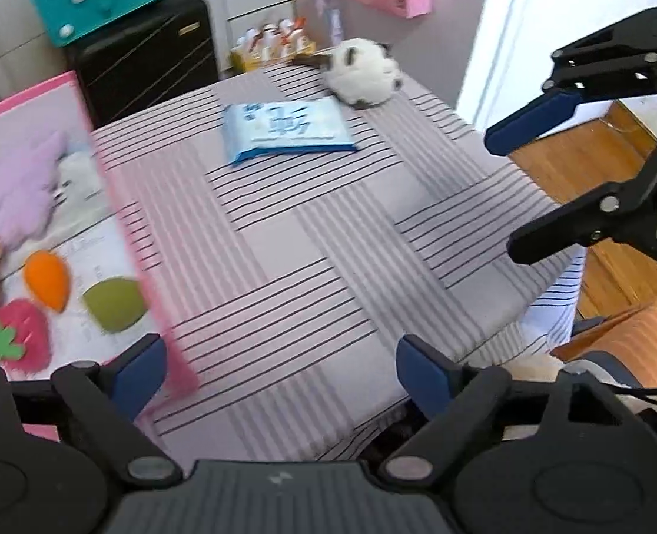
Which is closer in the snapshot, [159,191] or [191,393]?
[191,393]

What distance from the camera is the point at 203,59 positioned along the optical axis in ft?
3.051

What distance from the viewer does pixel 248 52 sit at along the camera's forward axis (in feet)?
3.920

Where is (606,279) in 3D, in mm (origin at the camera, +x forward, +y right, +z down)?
(1109, 822, 50)

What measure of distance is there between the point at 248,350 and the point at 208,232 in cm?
11.0

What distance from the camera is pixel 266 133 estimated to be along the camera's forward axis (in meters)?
0.400

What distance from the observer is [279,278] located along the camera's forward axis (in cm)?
34.3

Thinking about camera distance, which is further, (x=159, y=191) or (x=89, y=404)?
(x=159, y=191)

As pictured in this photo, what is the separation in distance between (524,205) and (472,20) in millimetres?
652

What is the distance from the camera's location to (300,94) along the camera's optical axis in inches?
18.09

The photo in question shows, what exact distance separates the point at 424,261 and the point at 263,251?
0.133m

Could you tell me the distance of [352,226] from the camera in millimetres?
373

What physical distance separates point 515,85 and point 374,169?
0.887 m

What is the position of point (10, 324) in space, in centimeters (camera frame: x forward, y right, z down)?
(25.9, -23.1, 4.7)

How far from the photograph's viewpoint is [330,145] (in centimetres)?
40.6

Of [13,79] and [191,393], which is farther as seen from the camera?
[13,79]

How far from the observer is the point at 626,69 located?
15.1cm

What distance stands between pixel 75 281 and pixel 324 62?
0.331 meters

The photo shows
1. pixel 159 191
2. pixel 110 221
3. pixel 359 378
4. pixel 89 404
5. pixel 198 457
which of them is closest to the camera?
pixel 89 404

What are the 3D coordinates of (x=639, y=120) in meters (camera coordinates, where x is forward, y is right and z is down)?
(1.343, 1.251, -0.541)

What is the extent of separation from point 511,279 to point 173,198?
0.307 m

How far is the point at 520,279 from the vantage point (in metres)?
0.357

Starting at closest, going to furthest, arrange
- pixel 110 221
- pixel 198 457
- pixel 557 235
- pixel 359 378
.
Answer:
pixel 557 235
pixel 198 457
pixel 359 378
pixel 110 221
